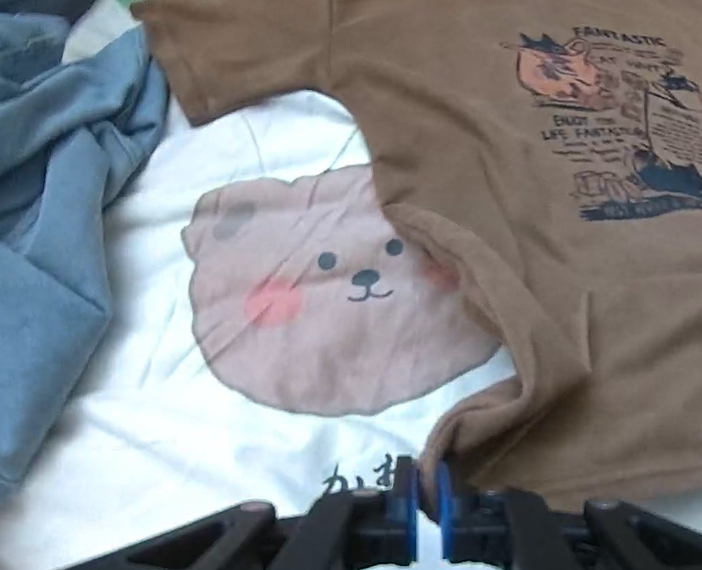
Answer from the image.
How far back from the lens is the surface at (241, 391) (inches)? 10.4
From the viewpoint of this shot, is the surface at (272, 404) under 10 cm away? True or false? False.
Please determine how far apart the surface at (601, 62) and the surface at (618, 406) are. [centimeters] 32.4
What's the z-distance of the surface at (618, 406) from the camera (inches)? 10.1
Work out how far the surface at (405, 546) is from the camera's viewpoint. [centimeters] 9.2
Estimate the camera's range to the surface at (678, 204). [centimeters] 32.7
